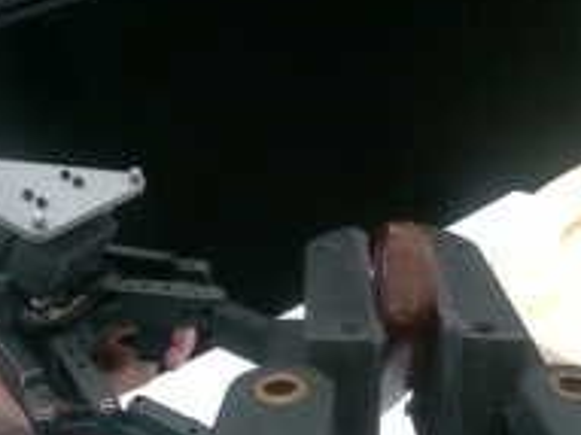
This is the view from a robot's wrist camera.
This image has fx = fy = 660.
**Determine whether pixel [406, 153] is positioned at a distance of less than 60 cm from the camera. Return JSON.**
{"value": false}

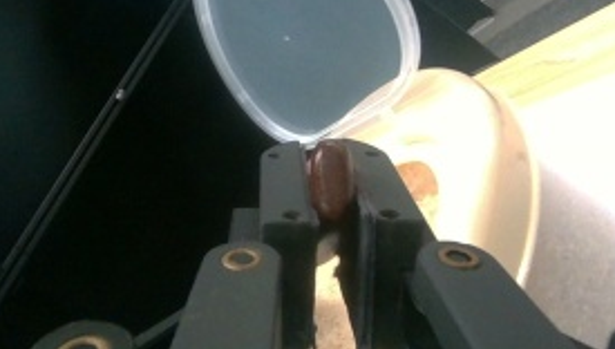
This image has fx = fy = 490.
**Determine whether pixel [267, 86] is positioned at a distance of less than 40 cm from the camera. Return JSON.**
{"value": true}

